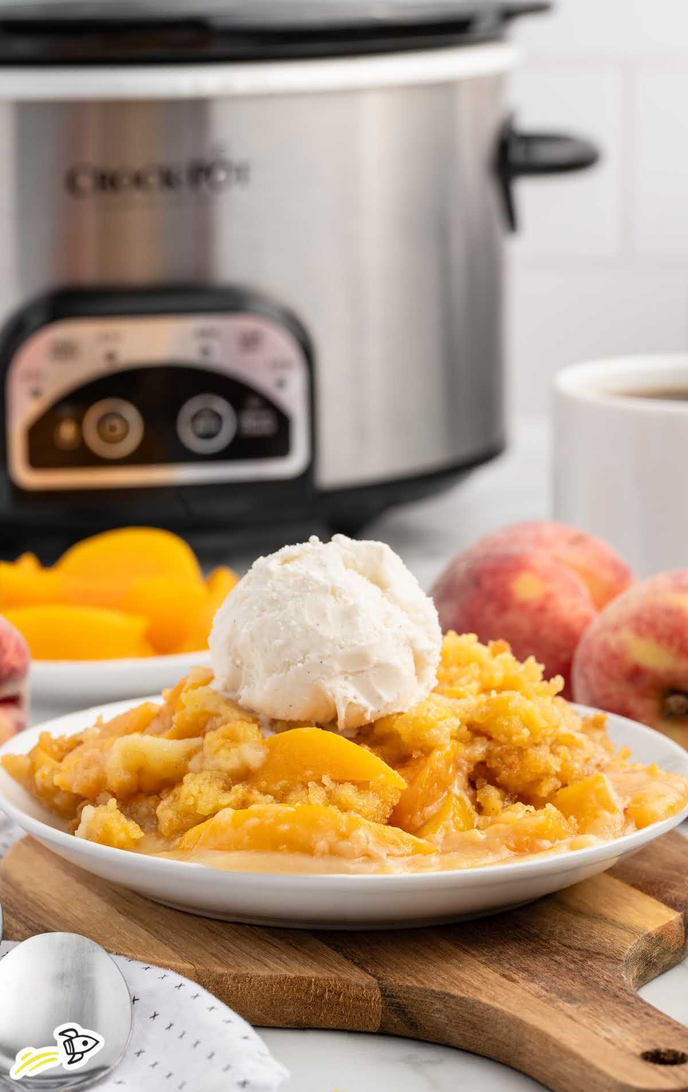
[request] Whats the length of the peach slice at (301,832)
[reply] roughly 6.4 centimeters
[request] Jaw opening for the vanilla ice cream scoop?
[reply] roughly 6.2 centimeters
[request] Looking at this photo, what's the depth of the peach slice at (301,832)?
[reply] roughly 63.6 centimeters
